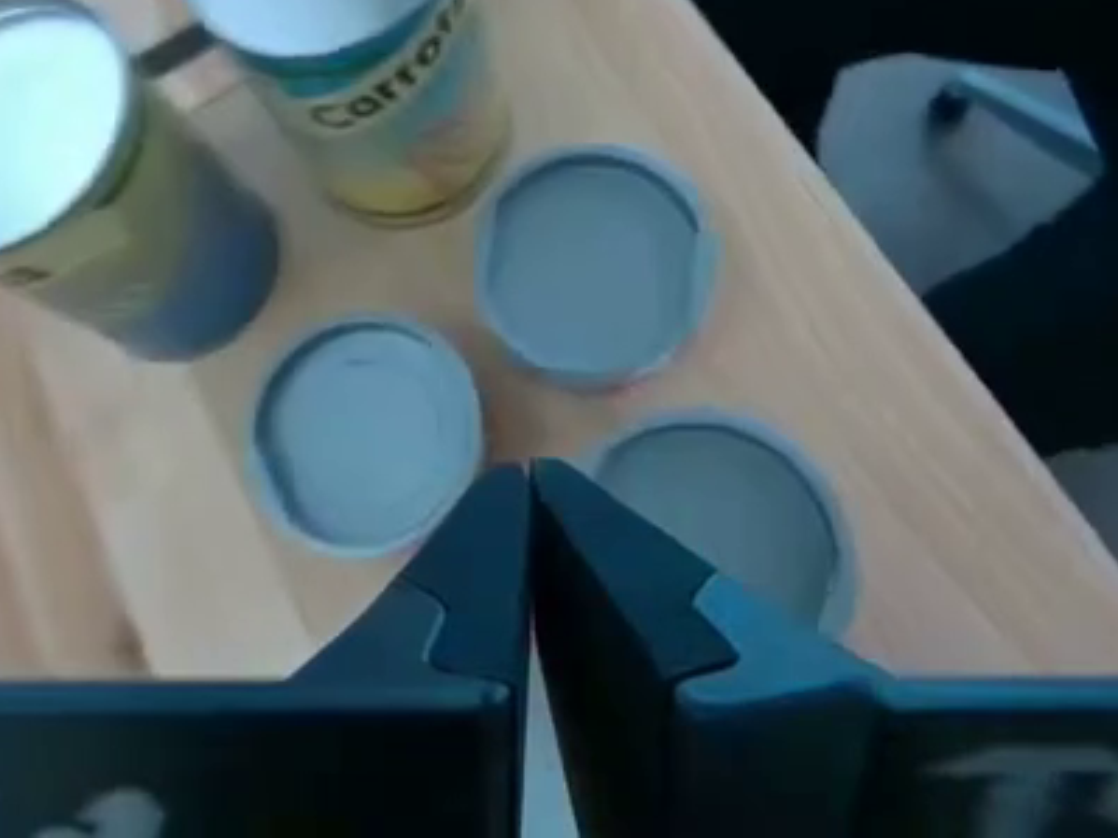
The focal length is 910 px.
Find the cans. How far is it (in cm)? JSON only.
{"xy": [360, 68], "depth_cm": 20.4}
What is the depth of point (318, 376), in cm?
25.1
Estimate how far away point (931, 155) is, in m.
1.157
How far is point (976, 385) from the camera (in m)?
0.243
